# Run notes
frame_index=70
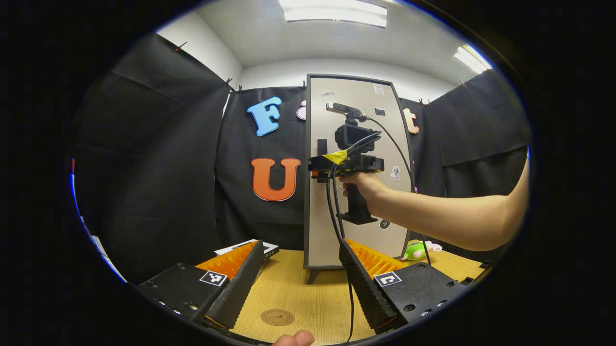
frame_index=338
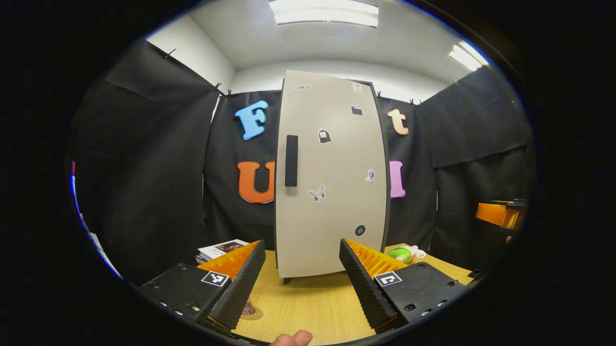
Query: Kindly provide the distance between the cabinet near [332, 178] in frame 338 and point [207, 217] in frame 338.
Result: 0.976 metres
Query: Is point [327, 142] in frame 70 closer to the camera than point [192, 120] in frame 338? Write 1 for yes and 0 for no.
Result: 1
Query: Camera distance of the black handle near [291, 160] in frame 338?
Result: 0.366 metres
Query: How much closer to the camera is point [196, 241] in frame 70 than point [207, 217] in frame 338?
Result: 0.217 metres
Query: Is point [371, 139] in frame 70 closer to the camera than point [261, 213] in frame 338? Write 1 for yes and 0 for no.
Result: 1
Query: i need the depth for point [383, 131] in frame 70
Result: 0.476 metres
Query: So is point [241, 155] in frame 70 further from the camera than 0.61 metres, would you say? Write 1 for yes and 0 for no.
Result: 1
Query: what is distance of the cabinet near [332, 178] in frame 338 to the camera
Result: 0.394 metres
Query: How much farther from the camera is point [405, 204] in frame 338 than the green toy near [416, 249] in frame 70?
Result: 0.445 metres
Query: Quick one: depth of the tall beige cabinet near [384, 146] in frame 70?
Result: 0.471 metres
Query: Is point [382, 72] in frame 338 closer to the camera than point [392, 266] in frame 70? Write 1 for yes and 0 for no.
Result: 0
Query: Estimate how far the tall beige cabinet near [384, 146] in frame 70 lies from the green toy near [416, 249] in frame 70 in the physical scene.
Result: 0.536 metres
